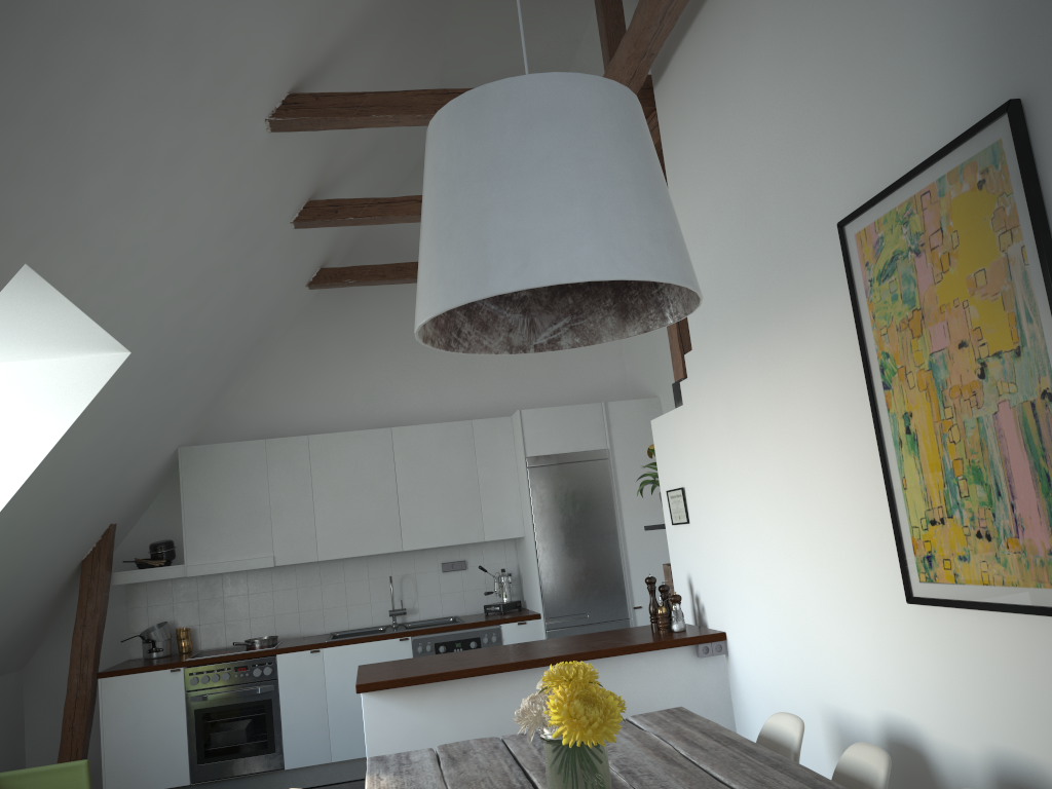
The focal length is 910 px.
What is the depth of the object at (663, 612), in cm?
445.1
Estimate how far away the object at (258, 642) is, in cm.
640.6
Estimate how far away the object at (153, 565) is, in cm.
649.0
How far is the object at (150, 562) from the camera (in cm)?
651.6
